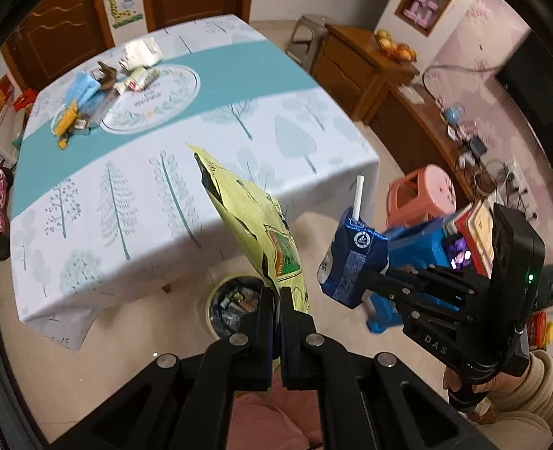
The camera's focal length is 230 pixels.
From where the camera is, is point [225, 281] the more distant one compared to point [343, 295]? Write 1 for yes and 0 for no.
1
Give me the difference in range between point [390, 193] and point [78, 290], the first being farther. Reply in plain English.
Point [390, 193] is farther by 92.2 centimeters.
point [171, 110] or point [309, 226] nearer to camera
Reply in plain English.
Point [171, 110], by the look of it.
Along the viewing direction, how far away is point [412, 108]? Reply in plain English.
95.0 centimeters.
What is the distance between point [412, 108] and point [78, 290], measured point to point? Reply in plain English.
About 141.5 centimeters, straight-line.
